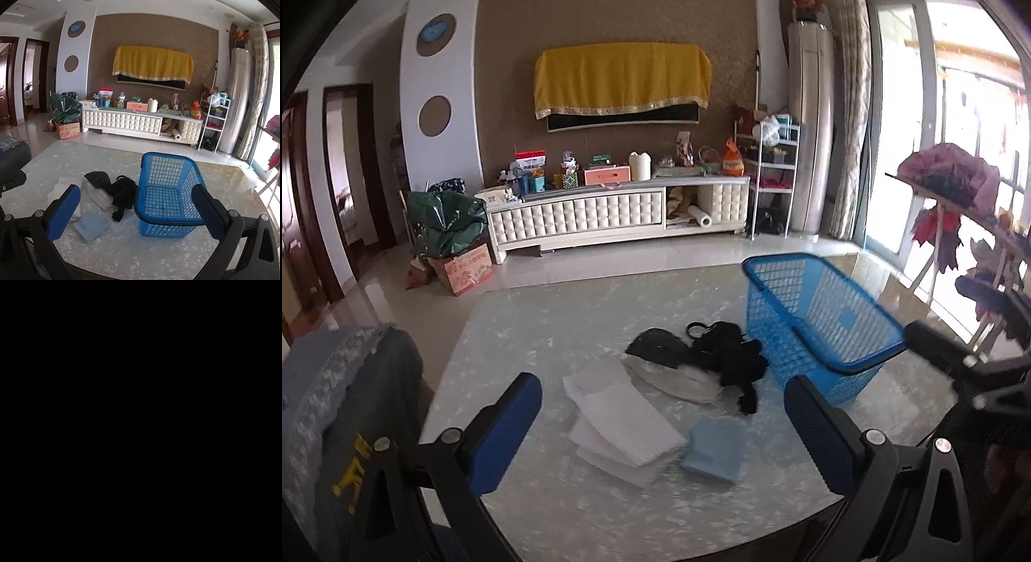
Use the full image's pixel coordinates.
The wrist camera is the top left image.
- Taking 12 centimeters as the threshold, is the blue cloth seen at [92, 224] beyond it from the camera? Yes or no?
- yes
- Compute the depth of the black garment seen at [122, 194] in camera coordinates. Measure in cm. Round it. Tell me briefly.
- I'd estimate 34 centimeters.
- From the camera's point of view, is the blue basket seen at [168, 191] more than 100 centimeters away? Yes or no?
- no
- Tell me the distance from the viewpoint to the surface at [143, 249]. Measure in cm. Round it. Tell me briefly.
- I'd estimate 24 centimeters.
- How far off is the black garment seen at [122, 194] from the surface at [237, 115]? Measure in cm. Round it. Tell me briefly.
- Just about 185 centimeters.
